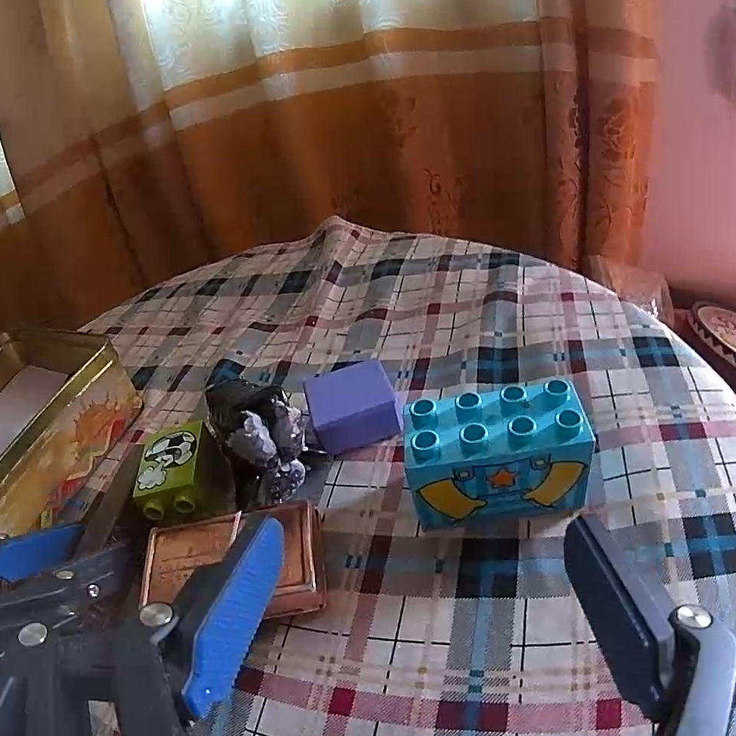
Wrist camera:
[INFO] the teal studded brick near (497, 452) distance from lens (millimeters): 144
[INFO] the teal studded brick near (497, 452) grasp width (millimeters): 62
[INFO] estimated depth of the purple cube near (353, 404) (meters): 0.200
